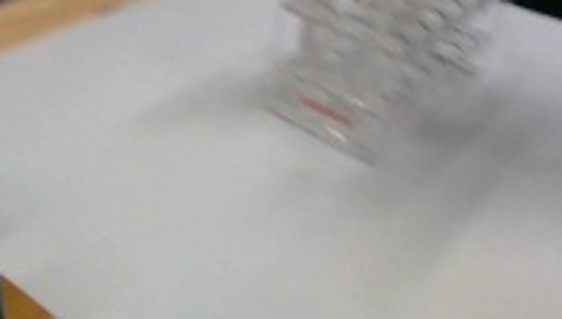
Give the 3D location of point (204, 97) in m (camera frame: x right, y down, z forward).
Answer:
(-0.050, -0.039, 0.404)

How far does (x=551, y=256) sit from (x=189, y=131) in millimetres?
208

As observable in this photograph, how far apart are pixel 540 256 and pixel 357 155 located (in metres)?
0.112

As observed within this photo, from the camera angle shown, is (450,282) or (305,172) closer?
(450,282)

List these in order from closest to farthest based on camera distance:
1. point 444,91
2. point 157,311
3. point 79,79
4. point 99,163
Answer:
point 157,311 → point 99,163 → point 79,79 → point 444,91

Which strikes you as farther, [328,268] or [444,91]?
[444,91]

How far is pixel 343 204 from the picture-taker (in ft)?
1.114

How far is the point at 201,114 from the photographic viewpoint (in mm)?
388

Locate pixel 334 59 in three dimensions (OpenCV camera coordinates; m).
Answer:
(0.029, -0.056, 0.362)

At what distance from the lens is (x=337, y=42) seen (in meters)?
0.363

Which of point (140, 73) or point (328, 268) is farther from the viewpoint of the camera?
point (140, 73)

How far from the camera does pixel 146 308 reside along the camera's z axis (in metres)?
0.265

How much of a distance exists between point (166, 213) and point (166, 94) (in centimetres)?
11.0

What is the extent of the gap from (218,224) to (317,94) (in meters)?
0.109

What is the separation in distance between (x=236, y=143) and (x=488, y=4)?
180 mm

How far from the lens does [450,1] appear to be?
39.4 centimetres

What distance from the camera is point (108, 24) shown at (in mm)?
464

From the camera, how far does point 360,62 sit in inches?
13.75

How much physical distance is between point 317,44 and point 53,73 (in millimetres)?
171

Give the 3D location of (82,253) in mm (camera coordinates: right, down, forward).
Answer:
(-92, 44, 285)

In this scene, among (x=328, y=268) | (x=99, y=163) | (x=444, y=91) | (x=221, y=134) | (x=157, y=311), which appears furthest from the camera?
(x=444, y=91)

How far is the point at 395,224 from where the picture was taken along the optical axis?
0.331 m

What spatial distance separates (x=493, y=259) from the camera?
321 mm
